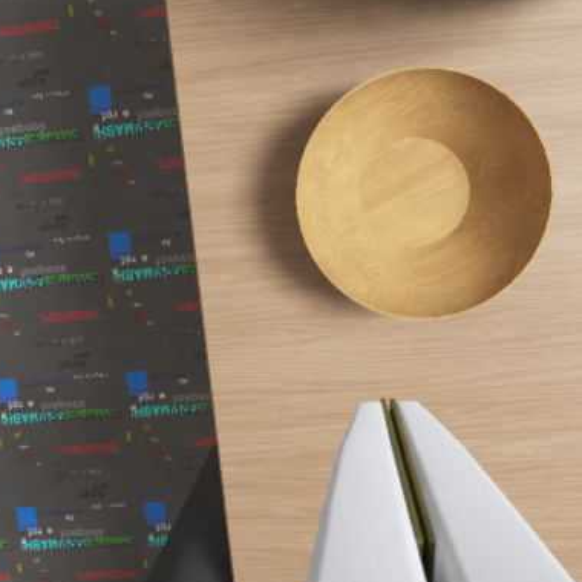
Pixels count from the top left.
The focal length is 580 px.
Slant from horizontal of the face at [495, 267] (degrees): 55 deg
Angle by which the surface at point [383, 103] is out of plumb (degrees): 38 deg
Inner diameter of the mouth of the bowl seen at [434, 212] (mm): 154 millimeters
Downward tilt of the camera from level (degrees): 77 deg
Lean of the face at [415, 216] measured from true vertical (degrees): 90 deg
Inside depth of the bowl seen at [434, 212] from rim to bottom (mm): 50 millimeters
